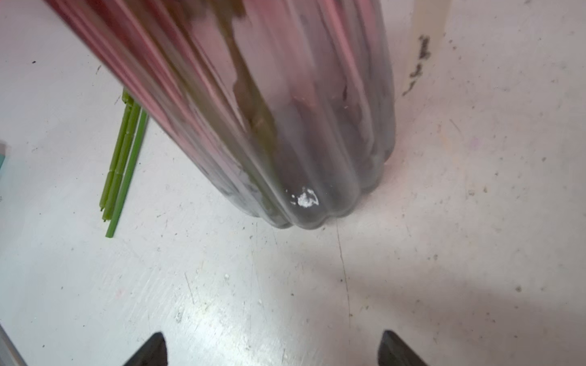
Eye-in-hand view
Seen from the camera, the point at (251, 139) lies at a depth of 8.9 cm.
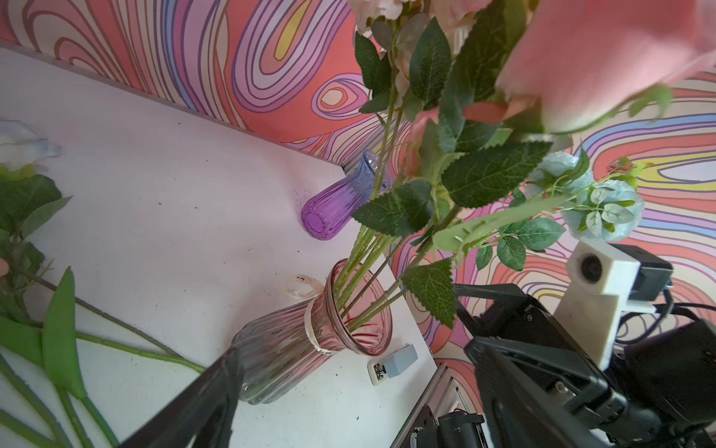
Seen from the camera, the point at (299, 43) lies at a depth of 55.3 cm.
